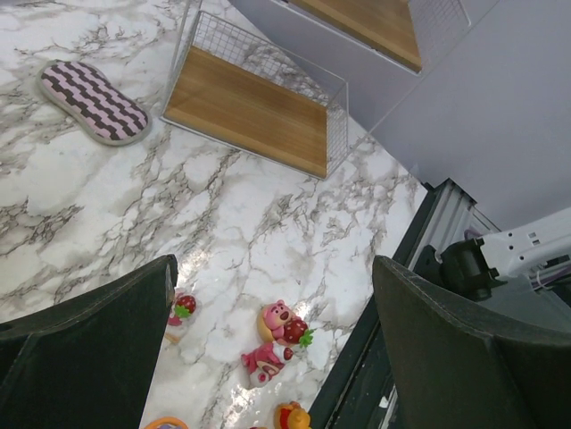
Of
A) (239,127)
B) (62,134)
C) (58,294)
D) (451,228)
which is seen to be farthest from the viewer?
(451,228)

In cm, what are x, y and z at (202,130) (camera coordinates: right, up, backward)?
(-13.6, 14.2, -55.7)

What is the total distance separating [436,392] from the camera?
85mm

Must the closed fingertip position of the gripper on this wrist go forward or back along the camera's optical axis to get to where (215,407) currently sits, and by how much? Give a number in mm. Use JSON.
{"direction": "forward", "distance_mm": 240}

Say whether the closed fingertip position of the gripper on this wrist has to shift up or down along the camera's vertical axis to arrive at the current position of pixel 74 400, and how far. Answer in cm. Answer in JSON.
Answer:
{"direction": "down", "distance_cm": 2.3}

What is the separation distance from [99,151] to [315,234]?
1.112 ft

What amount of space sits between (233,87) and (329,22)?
267 millimetres

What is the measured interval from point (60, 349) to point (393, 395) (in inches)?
20.36

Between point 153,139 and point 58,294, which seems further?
point 153,139

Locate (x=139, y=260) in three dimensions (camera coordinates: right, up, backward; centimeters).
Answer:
(-18.2, -5.1, -42.7)

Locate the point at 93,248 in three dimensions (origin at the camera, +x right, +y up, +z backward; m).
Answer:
(-0.230, -0.034, -0.410)

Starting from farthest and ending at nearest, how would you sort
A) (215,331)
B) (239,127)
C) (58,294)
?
(239,127) → (215,331) → (58,294)

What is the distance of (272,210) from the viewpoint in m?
0.557

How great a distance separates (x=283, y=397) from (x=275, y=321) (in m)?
0.093

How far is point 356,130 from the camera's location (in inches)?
30.46

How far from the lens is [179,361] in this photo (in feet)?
1.298

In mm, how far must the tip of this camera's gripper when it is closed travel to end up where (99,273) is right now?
331

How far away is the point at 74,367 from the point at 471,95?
801mm

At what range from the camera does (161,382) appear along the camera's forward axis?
377mm

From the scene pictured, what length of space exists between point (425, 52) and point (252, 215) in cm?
36.3

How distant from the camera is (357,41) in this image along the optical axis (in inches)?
16.77

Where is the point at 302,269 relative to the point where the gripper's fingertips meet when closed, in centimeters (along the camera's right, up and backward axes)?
(2.9, -5.8, -38.2)

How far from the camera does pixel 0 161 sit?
408mm

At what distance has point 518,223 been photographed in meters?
0.816

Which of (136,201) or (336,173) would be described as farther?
(336,173)

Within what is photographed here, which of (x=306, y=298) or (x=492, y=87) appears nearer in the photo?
(x=306, y=298)

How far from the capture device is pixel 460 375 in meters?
0.073
